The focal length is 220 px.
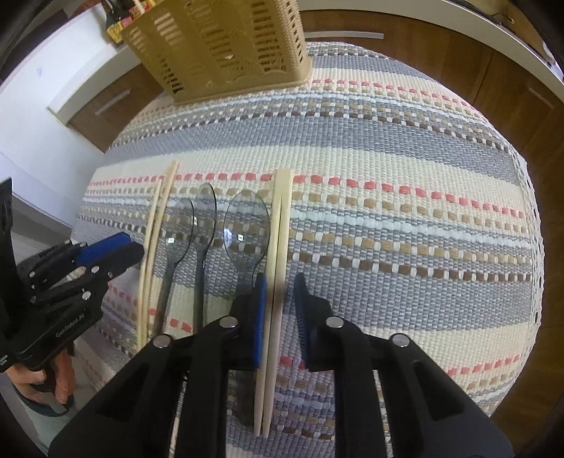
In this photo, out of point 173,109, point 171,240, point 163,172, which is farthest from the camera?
point 173,109

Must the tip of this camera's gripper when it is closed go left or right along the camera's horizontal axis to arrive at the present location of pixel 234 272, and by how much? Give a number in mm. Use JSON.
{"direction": "left", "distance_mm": 34}

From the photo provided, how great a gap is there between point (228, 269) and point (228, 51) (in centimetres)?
20.4

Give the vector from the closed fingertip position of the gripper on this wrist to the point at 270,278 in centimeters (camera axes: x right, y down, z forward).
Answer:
(-0.8, -0.5, 0.8)

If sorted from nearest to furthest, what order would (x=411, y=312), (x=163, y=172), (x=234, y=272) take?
(x=411, y=312) → (x=234, y=272) → (x=163, y=172)

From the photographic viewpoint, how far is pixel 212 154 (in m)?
0.187

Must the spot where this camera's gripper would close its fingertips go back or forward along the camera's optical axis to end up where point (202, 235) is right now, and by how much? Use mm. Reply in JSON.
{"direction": "forward", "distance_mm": 33}

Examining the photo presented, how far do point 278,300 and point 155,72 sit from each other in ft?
0.935

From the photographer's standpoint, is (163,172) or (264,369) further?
(163,172)

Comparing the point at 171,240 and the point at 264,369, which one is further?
the point at 171,240

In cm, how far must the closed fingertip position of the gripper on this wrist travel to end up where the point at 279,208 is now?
5.6

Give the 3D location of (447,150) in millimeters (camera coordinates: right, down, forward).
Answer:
(141, -67, 135)

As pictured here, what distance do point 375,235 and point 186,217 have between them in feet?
0.485

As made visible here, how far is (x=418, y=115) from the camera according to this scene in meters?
0.151

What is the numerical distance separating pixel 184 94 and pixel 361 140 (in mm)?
222

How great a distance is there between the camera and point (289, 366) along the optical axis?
0.388 ft

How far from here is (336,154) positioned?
157 mm

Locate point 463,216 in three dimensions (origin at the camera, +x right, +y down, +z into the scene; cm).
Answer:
(13.5, -1.0, 11.9)

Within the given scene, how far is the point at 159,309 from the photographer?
15.1 cm

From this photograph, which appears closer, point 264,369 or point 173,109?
point 264,369

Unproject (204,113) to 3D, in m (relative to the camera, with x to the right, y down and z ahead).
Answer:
(-0.089, -0.134, 0.214)

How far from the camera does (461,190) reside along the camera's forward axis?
0.124 metres

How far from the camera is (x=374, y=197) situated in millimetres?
140

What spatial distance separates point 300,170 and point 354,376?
14.0 centimetres

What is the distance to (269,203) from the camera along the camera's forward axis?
15.7 centimetres

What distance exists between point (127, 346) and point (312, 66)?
364 millimetres

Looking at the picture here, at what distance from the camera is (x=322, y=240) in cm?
13.9
